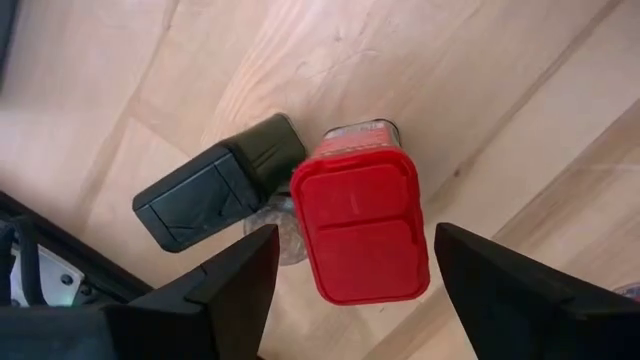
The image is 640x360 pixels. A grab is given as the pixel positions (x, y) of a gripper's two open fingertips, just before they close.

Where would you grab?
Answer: [[292, 216], [441, 195]]

